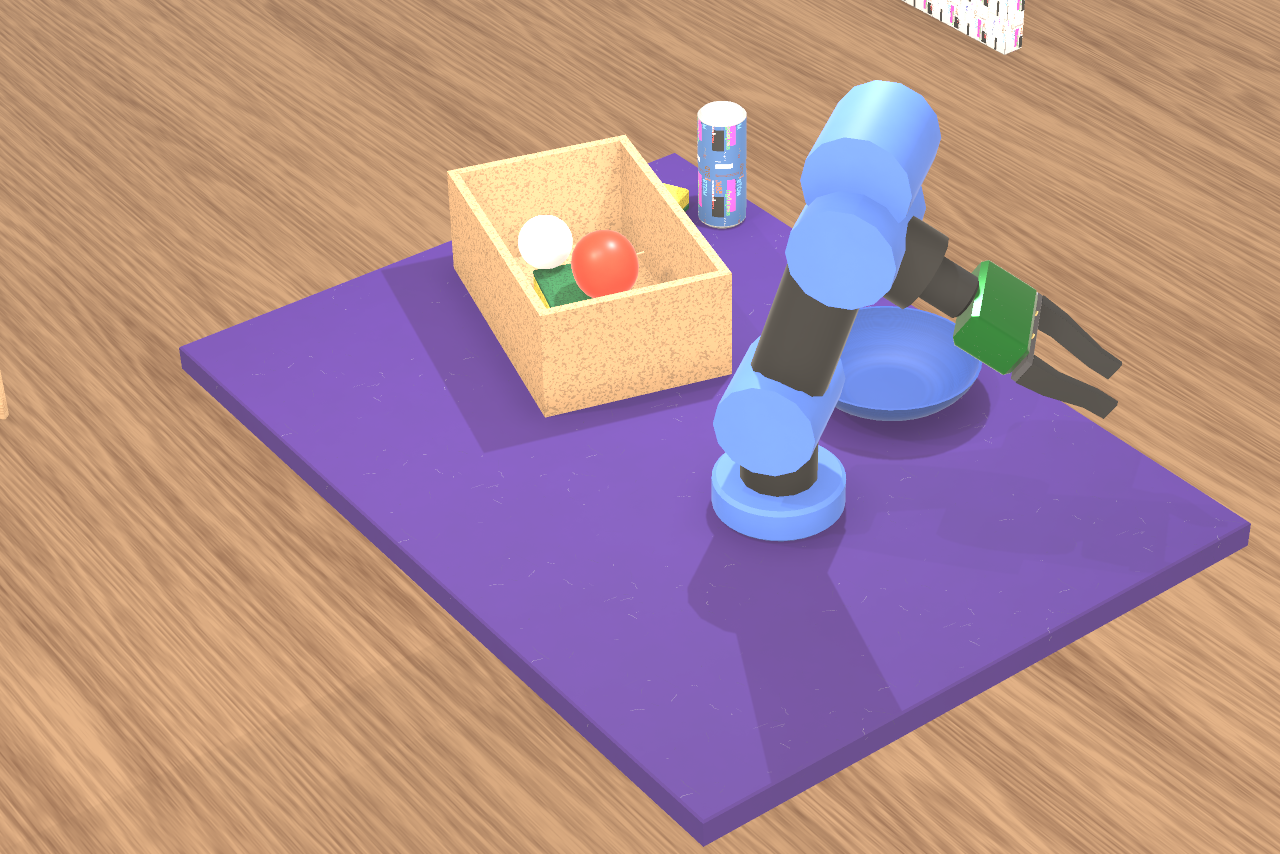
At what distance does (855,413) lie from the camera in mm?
2557

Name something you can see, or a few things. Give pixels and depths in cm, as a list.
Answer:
- bowl (903, 365): 266.3 cm
- can (722, 164): 284.2 cm

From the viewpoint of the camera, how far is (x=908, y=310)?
2.677 m

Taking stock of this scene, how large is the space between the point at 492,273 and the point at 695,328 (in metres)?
0.223

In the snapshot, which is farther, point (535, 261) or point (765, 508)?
point (535, 261)

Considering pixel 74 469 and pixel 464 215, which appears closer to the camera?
pixel 464 215

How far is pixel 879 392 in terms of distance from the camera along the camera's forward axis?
2626 mm

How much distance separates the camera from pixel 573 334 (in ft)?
8.418

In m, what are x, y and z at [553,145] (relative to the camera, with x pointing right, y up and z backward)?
(-0.157, 0.512, -4.796)

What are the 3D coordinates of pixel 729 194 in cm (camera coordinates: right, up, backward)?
(9.7, 25.3, -286.5)

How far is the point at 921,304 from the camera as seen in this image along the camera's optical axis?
14.253 feet

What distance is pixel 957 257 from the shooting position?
4.460 metres

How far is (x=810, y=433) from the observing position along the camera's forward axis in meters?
2.364

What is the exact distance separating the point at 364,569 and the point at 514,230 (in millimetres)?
1095

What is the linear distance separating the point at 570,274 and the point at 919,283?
60.4 cm

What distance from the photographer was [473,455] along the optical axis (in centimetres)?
256.0

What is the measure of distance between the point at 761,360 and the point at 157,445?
6.225 feet

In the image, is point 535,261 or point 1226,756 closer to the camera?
point 535,261
